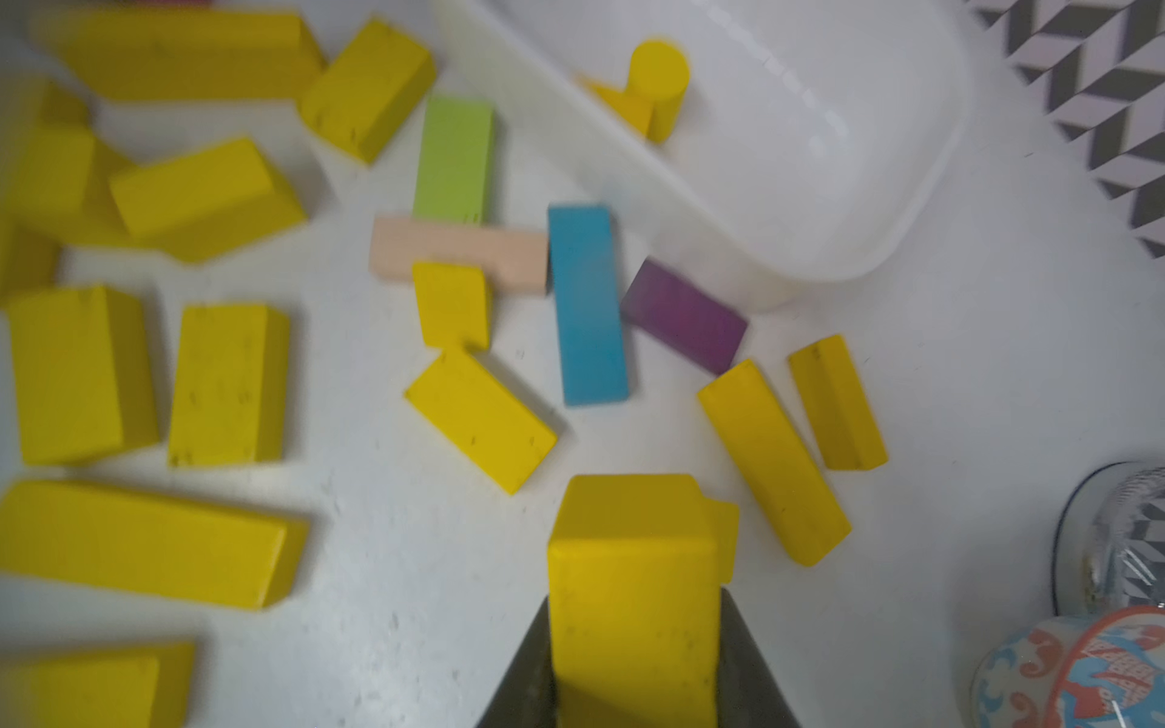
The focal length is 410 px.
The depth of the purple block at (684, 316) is 20.1 cm.
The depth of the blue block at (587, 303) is 19.4 cm.
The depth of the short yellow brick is 6.7 cm.
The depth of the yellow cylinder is 20.0 cm.
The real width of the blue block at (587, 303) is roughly 3.1 cm.
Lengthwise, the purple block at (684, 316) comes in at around 6.1 cm.
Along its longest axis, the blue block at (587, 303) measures 9.2 cm.
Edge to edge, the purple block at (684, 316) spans 3.2 cm.
